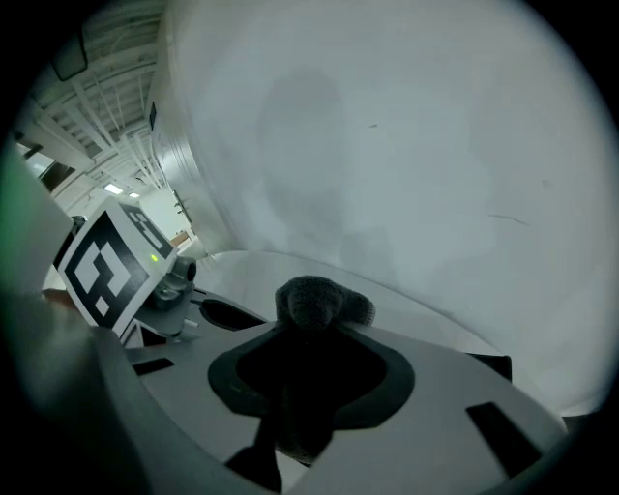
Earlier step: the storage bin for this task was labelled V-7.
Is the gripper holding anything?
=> A dark grey, rough-textured lump is at the gripper's tip, but it isn't clear whether it is held or part of the gripper.
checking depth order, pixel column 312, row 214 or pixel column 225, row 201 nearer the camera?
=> It's pixel column 312, row 214.
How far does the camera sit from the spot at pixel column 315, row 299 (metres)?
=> Somewhere near 0.097m.
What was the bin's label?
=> V-7
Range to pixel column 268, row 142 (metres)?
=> 0.241m or so.
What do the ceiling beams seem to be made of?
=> Painted metal, probably
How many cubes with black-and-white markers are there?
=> There is one cube with black-and-white markers.
